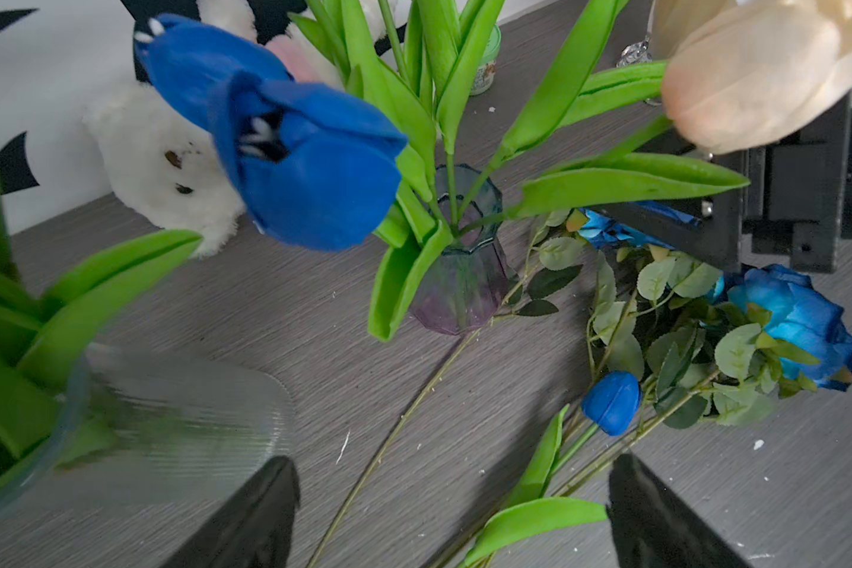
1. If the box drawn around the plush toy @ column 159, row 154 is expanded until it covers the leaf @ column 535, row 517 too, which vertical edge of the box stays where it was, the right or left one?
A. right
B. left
B. left
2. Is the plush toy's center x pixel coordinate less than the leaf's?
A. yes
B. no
A. yes
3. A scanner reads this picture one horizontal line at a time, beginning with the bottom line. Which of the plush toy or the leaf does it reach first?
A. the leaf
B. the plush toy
A. the leaf
